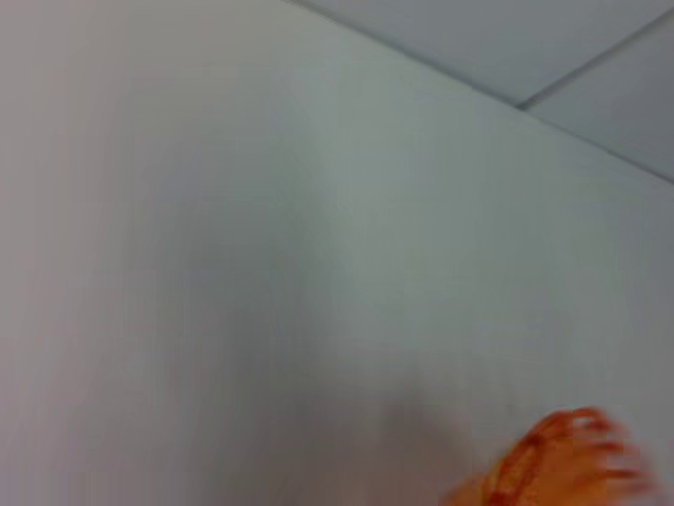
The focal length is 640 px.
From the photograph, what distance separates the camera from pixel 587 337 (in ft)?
1.44

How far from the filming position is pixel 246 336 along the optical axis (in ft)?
0.84

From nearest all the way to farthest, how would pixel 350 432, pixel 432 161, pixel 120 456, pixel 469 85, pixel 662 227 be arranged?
pixel 120 456, pixel 350 432, pixel 432 161, pixel 469 85, pixel 662 227

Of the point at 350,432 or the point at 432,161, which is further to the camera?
the point at 432,161

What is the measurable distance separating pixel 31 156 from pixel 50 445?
0.324 feet

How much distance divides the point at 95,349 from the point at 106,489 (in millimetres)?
45

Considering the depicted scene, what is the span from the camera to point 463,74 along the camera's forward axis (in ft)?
1.47

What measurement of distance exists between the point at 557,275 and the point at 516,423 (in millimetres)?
136

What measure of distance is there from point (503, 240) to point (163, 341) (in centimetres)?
25.6

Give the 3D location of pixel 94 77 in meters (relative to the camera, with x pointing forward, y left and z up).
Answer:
(0.255, 0.093, 0.070)

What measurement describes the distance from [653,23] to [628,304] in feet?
0.68

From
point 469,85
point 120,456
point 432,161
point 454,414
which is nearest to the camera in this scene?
point 120,456

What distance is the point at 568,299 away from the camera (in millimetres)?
442

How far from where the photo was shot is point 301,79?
339 mm

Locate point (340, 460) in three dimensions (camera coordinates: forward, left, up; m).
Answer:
(0.264, -0.004, -0.084)

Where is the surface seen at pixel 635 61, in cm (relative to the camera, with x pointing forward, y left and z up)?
(46.5, -21.9, 13.9)

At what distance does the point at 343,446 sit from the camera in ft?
0.88

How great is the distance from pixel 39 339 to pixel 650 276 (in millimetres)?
503

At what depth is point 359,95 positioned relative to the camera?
372mm

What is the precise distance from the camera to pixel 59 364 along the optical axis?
0.677ft

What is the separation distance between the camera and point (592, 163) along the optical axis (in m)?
0.56

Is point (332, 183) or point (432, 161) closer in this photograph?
point (332, 183)

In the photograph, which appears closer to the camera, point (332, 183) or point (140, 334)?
point (140, 334)
